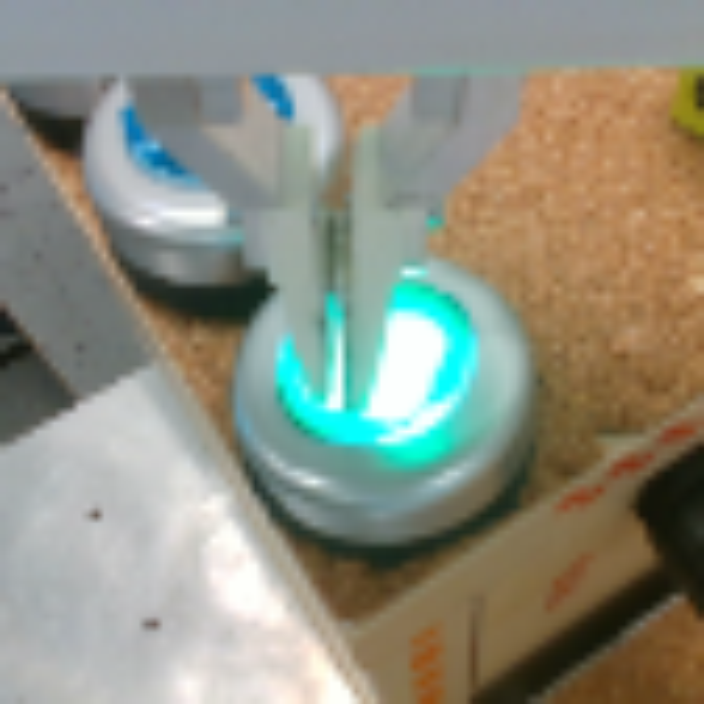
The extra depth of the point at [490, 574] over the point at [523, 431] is 5 cm.
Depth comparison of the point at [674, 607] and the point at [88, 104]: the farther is the point at [674, 607].
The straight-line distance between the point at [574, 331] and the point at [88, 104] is 15 cm.
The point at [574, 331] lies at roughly 23 cm from the camera.
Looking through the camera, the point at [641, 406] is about 22 cm away.
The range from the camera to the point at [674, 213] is 24 cm.
